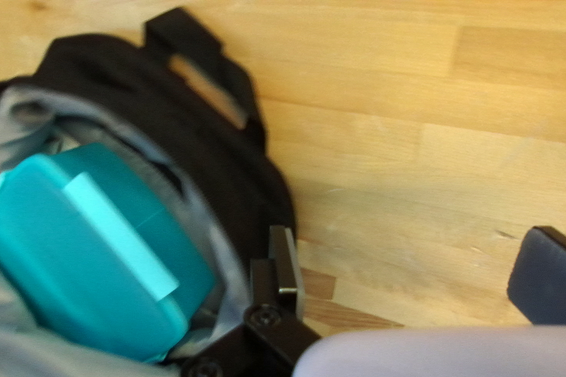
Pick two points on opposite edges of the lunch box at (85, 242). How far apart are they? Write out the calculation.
Actual span ≈ 17.9 cm
Opposite edges: (25, 161), (168, 352)
Span in pixels = √((168 - 25)² + (352 - 161)²) = 239 px
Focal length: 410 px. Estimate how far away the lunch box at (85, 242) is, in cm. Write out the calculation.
Distance = focal length × actual span / span in pixels = 410 × 17.9 / 239 = 30.7 cm
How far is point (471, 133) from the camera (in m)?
0.248
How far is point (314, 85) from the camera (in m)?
0.274
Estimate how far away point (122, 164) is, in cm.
32.0
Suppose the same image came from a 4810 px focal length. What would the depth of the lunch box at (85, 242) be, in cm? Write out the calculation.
Distance = focal length × actual span / span in pixels = 4810 × 17.9 / 239 = 360.2 cm
